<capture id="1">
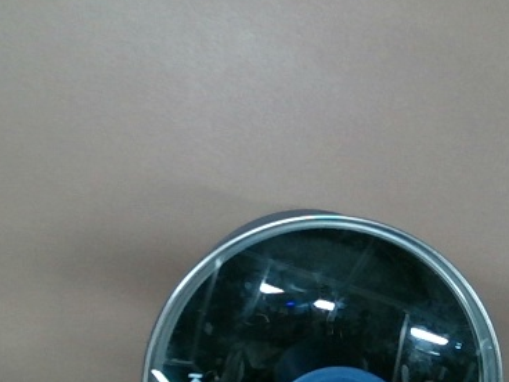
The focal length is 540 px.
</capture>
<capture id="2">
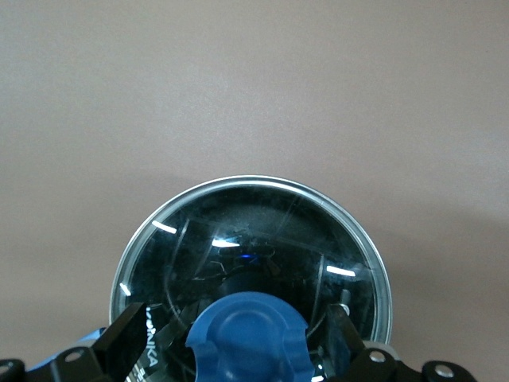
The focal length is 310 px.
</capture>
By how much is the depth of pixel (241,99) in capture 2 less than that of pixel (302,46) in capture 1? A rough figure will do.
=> 6cm
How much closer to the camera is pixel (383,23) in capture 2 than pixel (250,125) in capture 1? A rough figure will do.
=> 6cm
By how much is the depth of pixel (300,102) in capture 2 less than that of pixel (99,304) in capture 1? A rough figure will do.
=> 7cm
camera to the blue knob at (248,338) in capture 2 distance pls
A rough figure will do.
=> approx. 14cm
